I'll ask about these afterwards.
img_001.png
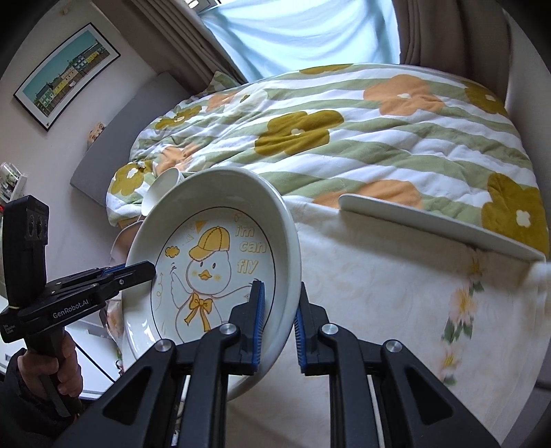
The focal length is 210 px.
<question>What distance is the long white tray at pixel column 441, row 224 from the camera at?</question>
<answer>~6.3 inches</answer>
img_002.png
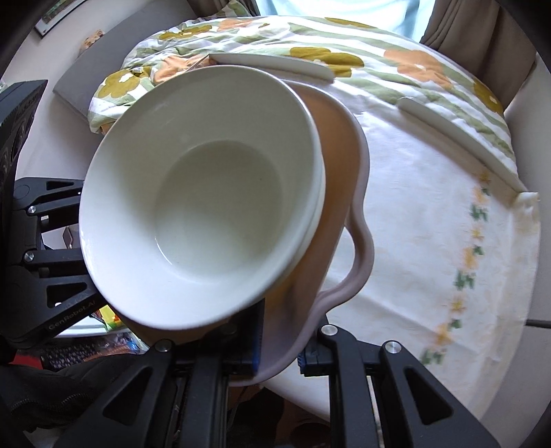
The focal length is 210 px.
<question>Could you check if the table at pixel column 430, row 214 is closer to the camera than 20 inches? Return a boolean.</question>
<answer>true</answer>
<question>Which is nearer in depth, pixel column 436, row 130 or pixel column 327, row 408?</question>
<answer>pixel column 327, row 408</answer>
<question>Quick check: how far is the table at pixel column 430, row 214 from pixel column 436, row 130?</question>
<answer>~5.4 inches</answer>
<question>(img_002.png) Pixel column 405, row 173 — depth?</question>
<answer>~8.2 inches</answer>
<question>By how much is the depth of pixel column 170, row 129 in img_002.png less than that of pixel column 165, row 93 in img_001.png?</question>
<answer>41.4 inches</answer>
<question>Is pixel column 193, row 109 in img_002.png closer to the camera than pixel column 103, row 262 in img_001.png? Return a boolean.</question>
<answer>true</answer>
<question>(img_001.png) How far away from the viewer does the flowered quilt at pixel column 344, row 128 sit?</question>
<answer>~21.6 inches</answer>
